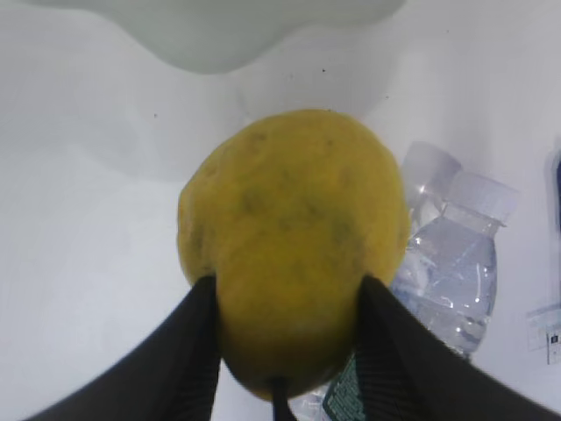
depth gap the spot at pixel 274,41 vs the spot at pixel 362,360 = 0.109 m
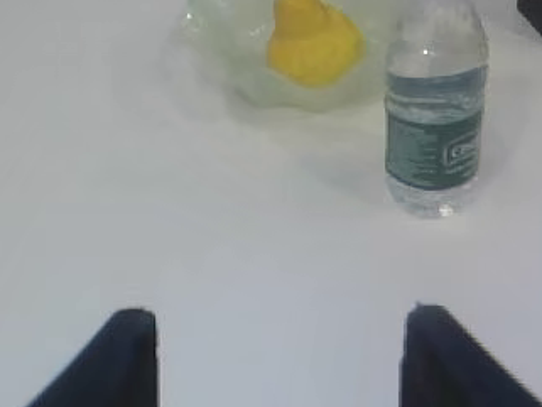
depth gap the spot at pixel 482,32 vs the spot at pixel 124,347 = 0.367 m
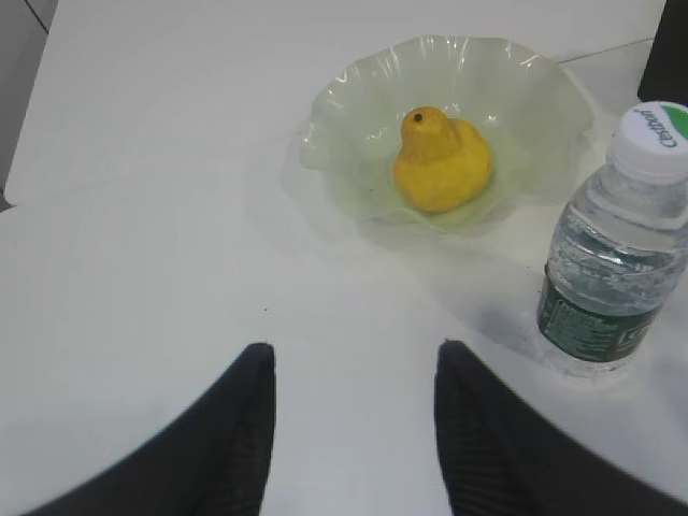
depth gap the spot at pixel 138,296 vs the spot at pixel 457,367 = 0.323 m
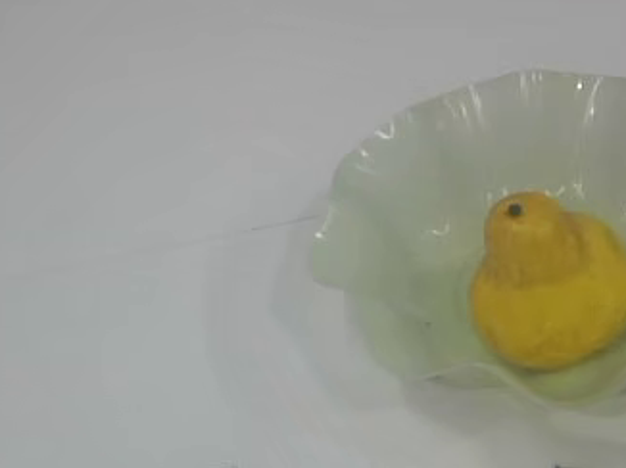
depth gap the spot at pixel 600,29 vs the spot at pixel 492,340 = 0.208 m
